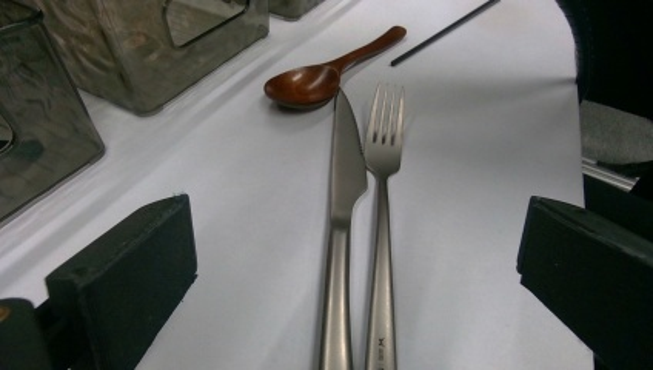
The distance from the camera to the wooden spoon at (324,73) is 24.2 cm.
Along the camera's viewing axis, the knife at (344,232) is 16.7 cm out.
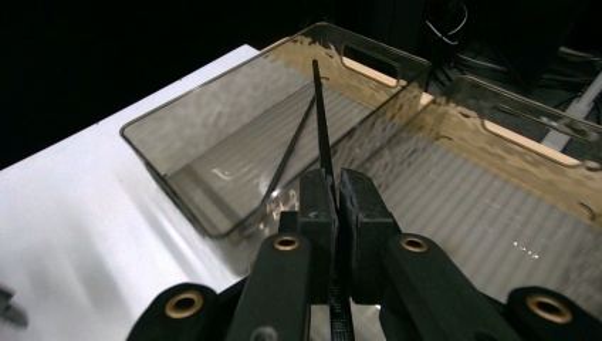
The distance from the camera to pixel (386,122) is 29.4 cm.
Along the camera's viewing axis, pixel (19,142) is 54.4 cm out.
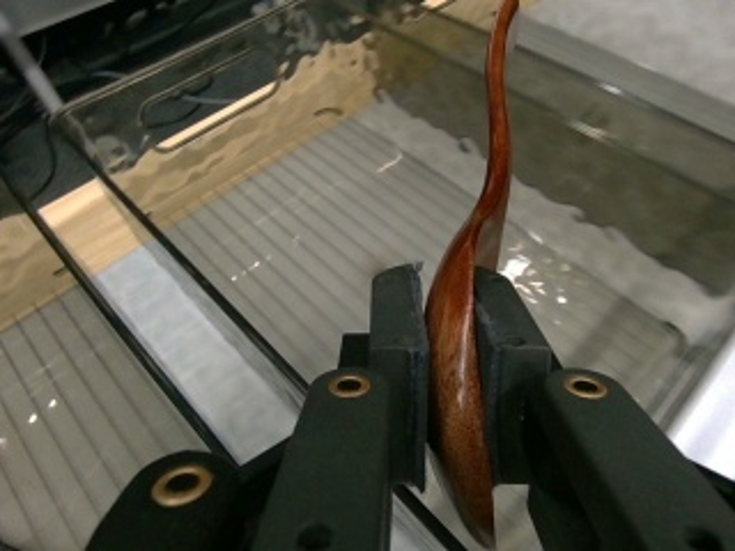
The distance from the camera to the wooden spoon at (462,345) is 8.5 cm.
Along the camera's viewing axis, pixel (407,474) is 7.9 cm out.
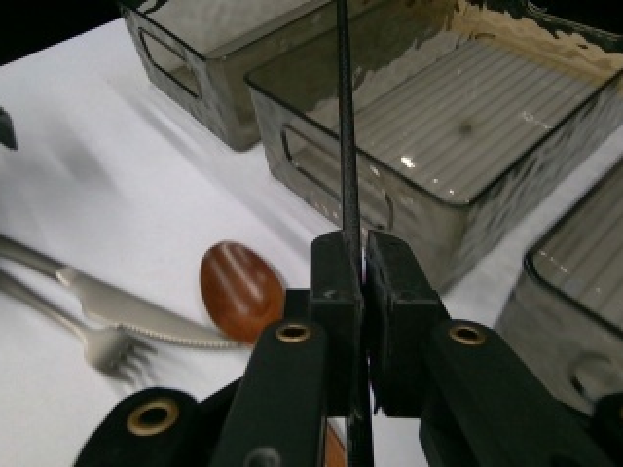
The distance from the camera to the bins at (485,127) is 30.7 cm.
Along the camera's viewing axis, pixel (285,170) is 27.6 cm out.
